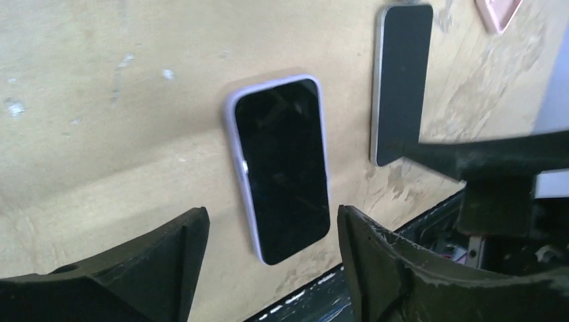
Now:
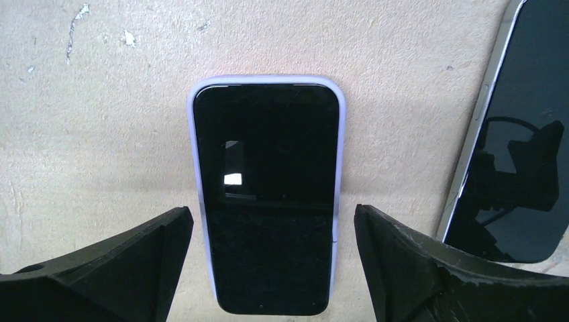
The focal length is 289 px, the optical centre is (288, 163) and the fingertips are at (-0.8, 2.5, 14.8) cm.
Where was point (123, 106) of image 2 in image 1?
[165, 132]
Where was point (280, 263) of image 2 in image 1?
[300, 209]
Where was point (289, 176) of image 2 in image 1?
[297, 145]
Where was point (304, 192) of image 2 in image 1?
[308, 154]
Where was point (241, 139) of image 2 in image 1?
[266, 129]
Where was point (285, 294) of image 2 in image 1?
[306, 230]
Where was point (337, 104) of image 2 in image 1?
[317, 89]
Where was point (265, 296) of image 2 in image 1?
[294, 238]
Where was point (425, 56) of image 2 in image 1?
[346, 48]
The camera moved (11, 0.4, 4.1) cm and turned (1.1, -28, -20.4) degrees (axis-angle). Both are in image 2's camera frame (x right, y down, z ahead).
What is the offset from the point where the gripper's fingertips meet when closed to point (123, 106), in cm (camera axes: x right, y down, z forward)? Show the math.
Same point in image 1: (165, 132)
Lens distortion: small
Without the rotation = (165, 132) rotated by (-1.1, 28, 20.4) degrees = (326, 126)
Shift in x = 326 - 123 = 203 px
Pixels from centre = 326 - 288 = 38 px
Depth = (focal length × move right - pixels from centre × move ahead) / shift = (289 × 11 - 38 × 4.1) / 203 = (3179 - 155.8) / 203 = 3023.2 / 203 = 14.9 cm
Right of the camera = (x - centre x) × depth / focal length = (123 - 288) × 14.9 / 289 = -8.5 cm
Down from the camera = (y - centre y) × depth / focal length = (106 - 163) × 14.9 / 289 = -2.9 cm
Offset = (right, down, depth) - fingertips = (-8.5, -2.9, 14.9) - (-0.8, 2.5, 14.8) = (-7.7, -5.4, 0.1) cm
Between the fingers? no
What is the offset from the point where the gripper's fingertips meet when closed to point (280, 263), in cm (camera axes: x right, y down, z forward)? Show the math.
Same point in image 1: (300, 209)
Lens distortion: small
Without the rotation = (300, 209) rotated by (-1.1, 28, 20.4) degrees = (432, 251)
Shift in x = 432 - 280 = 152 px
Pixels from centre = 432 - 288 = 144 px
Depth = (focal length × move right - pixels from centre × move ahead) / shift = (289 × 11 - 144 × 4.1) / 152 = (3179 - 590.4) / 152 = 2588.6 / 152 = 17.0 cm
Right of the camera = (x - centre x) × depth / focal length = (280 - 288) × 17.0 / 289 = -0.5 cm
Down from the camera = (y - centre y) × depth / focal length = (263 - 163) × 17.0 / 289 = 5.9 cm
Offset = (right, down, depth) - fingertips = (-0.5, 5.9, 17.0) - (-0.8, 2.5, 14.8) = (0.3, 3.4, 2.2) cm
Between the fingers? no
